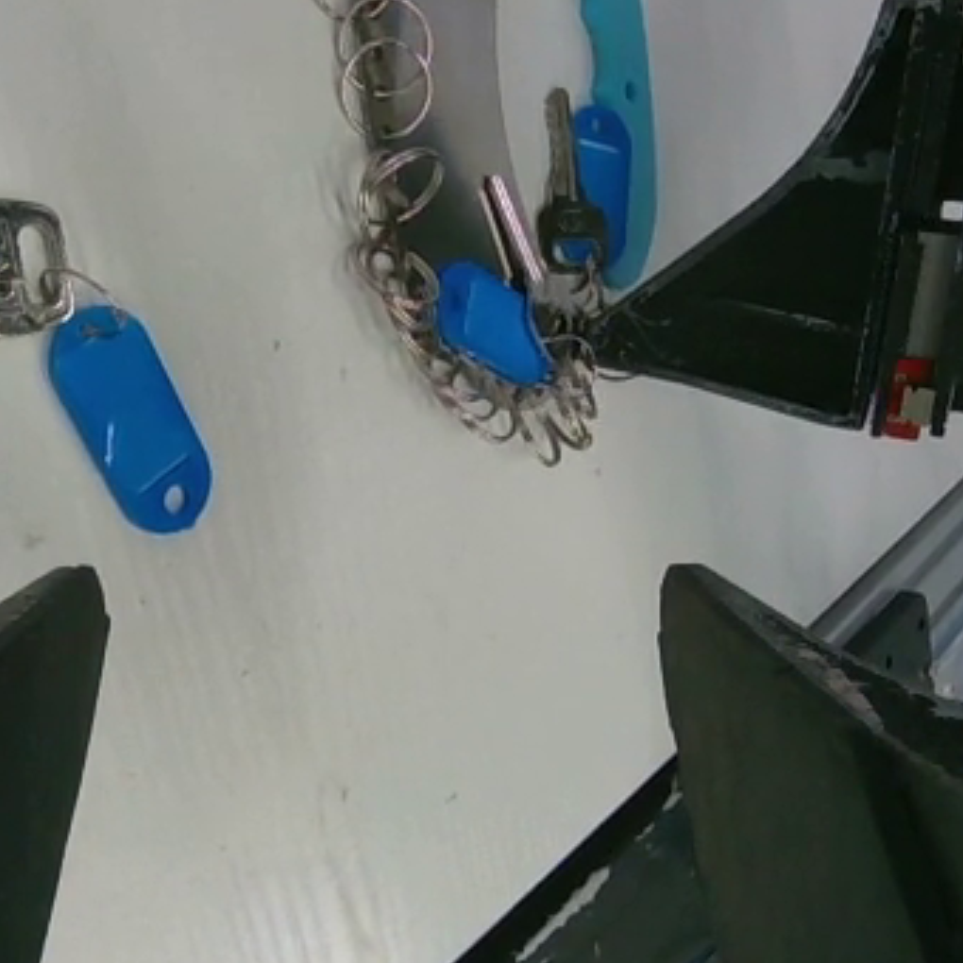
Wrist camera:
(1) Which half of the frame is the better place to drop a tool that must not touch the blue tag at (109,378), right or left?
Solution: right
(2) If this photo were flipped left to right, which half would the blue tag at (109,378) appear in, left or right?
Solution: right
